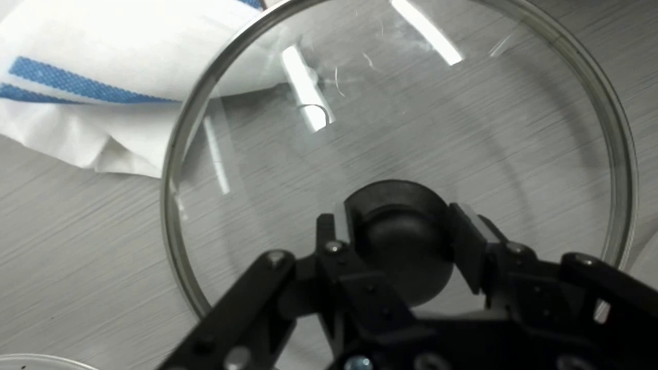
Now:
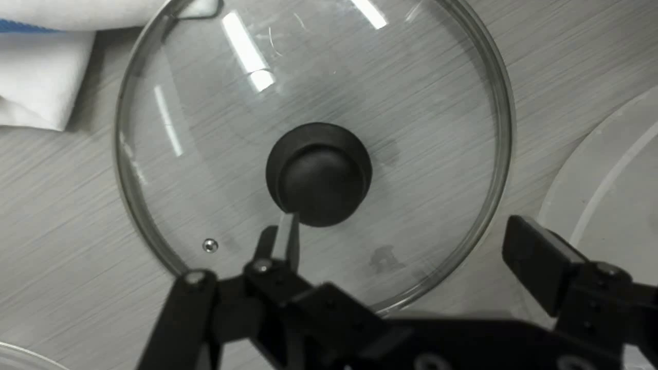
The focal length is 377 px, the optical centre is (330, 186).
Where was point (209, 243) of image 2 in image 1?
hidden
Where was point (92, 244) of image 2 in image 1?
hidden
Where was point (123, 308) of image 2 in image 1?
hidden
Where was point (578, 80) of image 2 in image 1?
out of view
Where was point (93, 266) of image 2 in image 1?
[182, 301]
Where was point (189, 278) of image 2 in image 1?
on the gripper
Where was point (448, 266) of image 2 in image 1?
hidden
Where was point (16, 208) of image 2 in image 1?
[124, 244]
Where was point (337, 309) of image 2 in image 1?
on the gripper
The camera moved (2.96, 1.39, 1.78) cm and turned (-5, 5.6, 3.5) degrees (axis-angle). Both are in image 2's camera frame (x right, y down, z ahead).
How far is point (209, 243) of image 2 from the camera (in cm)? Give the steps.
Match in image 1: hidden, so can't triangulate
Depth by eye ≈ 26.0 cm
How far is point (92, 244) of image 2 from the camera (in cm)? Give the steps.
Match in image 1: hidden, so can't triangulate
Depth by eye ≈ 25.6 cm
